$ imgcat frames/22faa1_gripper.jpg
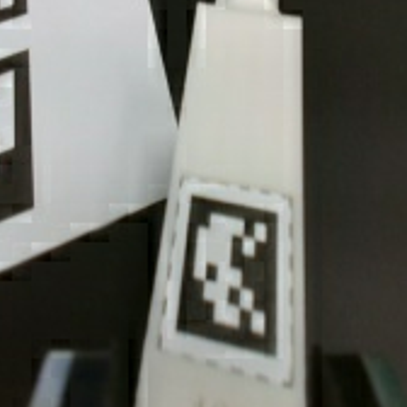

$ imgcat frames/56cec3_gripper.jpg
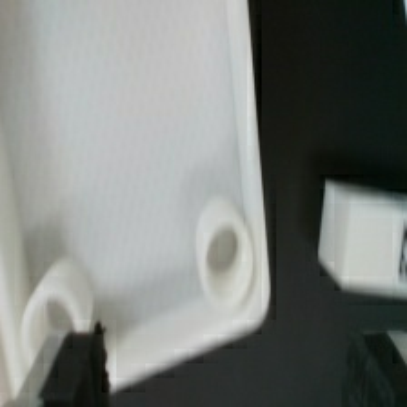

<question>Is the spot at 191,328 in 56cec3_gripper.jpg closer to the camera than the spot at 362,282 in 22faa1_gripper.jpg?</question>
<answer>No.</answer>
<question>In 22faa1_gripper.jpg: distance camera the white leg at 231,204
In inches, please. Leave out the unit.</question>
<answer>3</answer>
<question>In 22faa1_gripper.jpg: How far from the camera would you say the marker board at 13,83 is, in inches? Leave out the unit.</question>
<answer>6</answer>
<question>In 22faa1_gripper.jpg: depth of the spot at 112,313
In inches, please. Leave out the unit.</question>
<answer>4</answer>
